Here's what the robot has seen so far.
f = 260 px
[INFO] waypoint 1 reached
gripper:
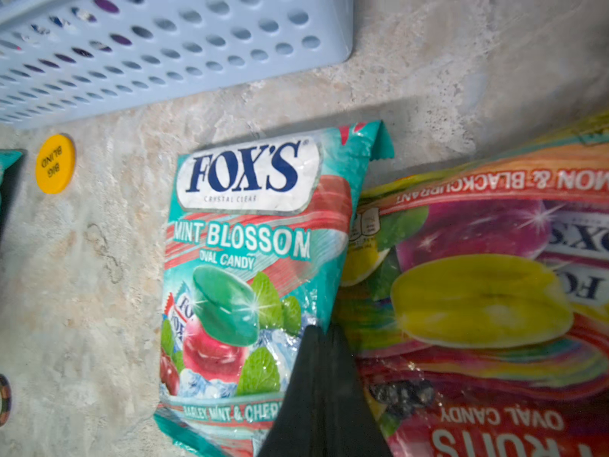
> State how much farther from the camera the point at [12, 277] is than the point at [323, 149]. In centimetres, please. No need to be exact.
Close to 13 centimeters.
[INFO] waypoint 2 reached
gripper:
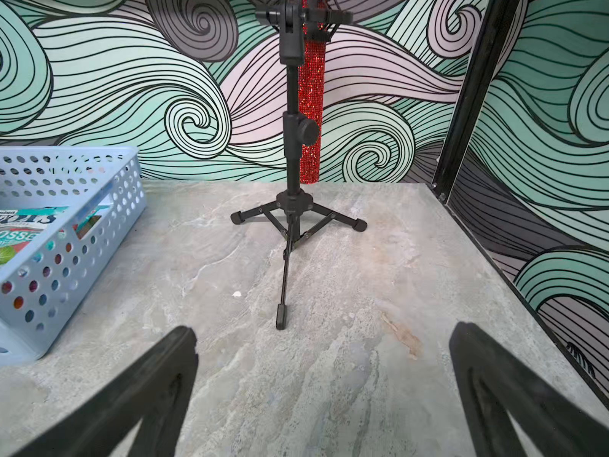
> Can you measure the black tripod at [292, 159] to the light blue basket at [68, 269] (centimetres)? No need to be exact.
Around 25 centimeters.
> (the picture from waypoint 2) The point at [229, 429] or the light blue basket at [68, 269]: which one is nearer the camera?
The point at [229, 429] is nearer.
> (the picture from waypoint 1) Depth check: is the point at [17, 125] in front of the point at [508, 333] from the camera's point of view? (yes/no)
No
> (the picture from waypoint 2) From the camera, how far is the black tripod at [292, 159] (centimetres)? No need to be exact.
30 centimeters, roughly.
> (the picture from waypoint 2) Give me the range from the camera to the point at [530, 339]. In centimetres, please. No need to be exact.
I'd say 27 centimeters.
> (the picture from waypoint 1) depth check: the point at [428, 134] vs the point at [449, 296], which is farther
The point at [428, 134].
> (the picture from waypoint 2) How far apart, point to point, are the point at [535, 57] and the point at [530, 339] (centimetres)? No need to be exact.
Looks like 34 centimeters.
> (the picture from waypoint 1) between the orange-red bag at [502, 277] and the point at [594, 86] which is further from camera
The point at [594, 86] is the more distant one.
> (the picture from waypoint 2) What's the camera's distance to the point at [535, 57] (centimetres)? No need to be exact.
33 centimeters, roughly.
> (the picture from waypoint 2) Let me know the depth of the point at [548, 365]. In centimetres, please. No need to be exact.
About 24 centimeters.
